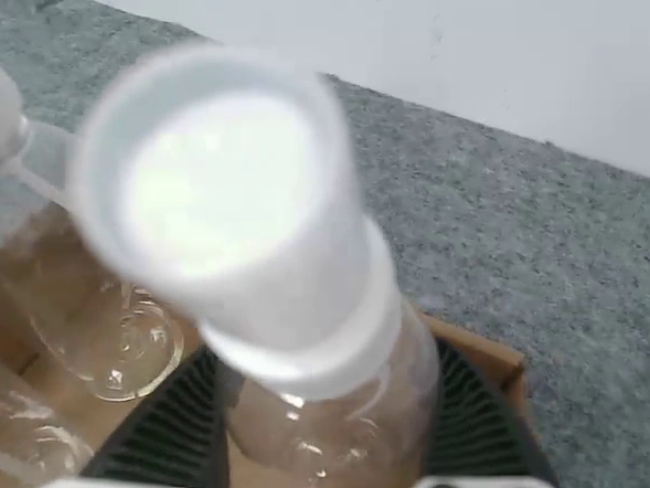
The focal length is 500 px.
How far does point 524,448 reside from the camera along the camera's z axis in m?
0.08

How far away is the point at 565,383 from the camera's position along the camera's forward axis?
0.22 meters

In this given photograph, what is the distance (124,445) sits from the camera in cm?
8.5

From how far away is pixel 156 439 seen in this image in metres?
0.09

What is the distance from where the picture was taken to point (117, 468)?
0.08 meters

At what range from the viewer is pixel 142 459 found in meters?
0.08

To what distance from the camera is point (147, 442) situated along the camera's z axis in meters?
0.09
